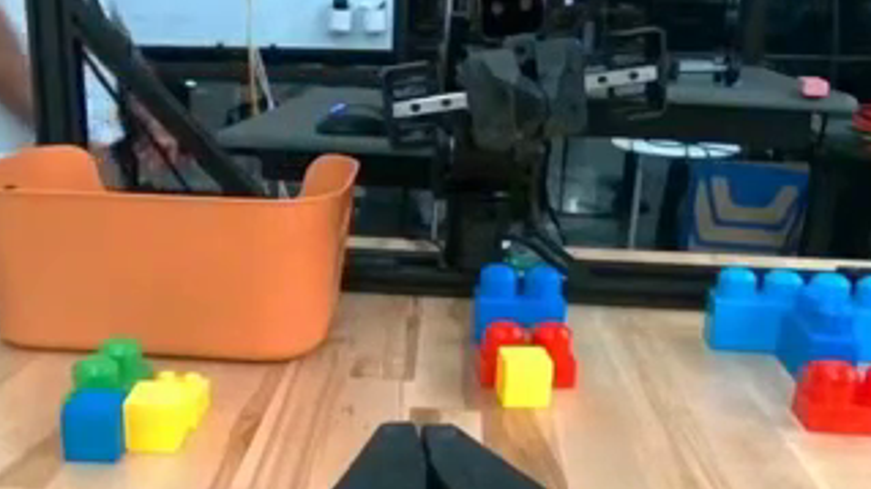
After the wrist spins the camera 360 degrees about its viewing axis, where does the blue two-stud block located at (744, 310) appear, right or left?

right

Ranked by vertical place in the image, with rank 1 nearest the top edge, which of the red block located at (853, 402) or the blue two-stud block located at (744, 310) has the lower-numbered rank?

the blue two-stud block

